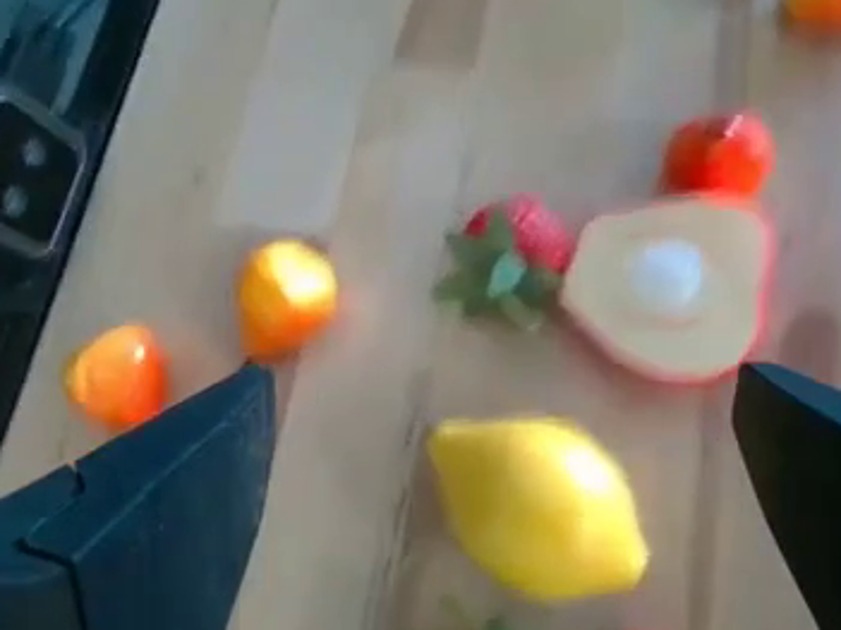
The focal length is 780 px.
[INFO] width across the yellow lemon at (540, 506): 4.8cm
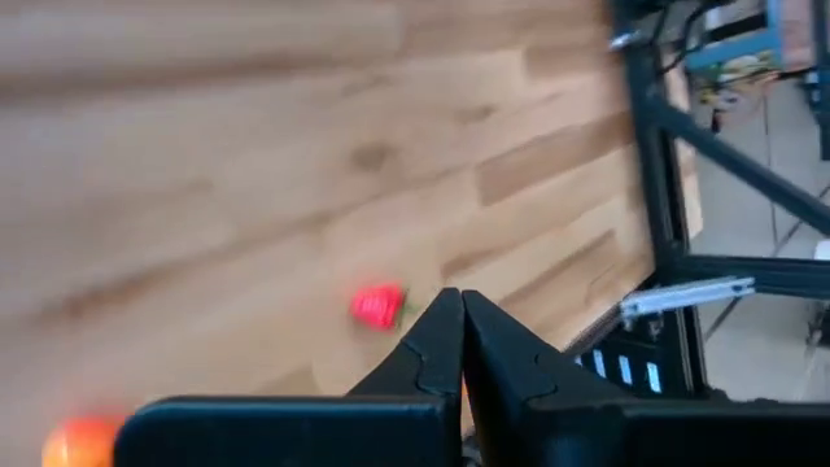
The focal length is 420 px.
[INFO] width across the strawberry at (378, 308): 3.3cm
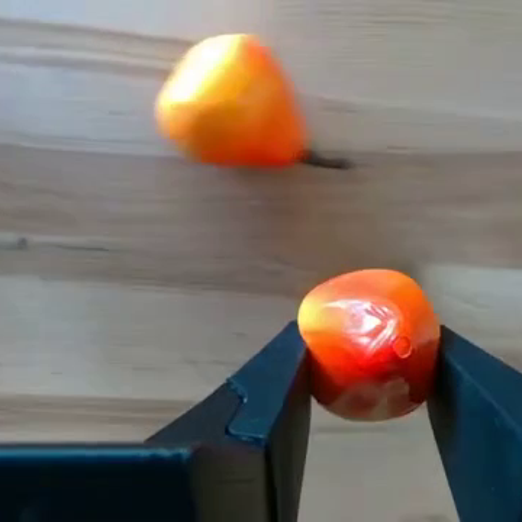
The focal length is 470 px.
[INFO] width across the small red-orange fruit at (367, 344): 2.5cm
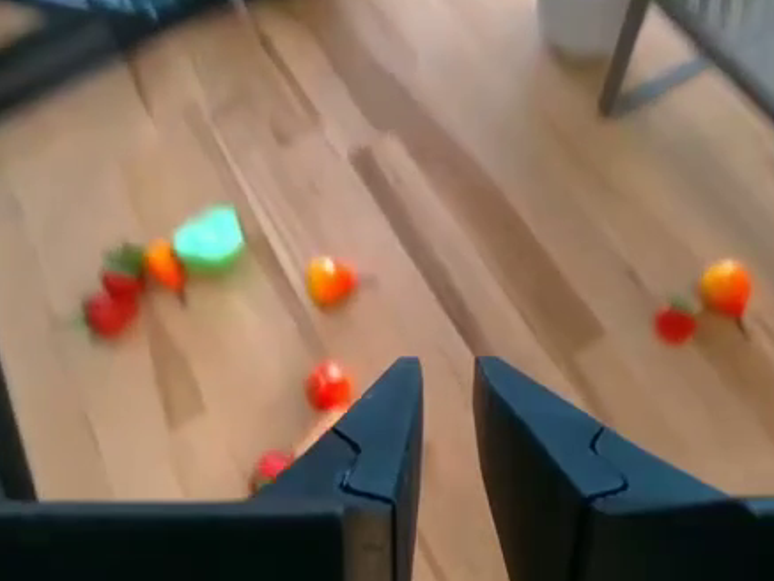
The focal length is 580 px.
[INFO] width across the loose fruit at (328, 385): 3.1cm
